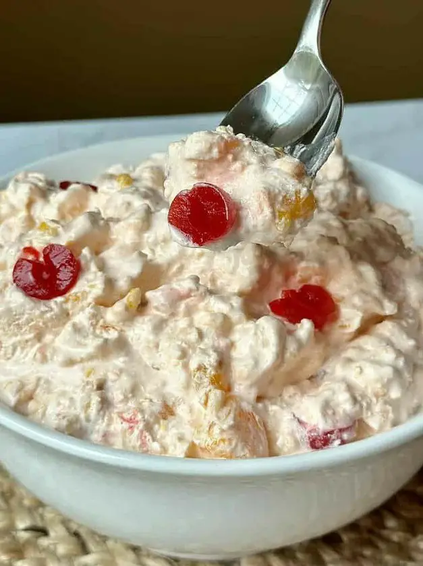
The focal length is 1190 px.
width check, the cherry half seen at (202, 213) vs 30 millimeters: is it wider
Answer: no
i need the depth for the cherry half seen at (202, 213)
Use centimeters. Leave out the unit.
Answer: 32.9
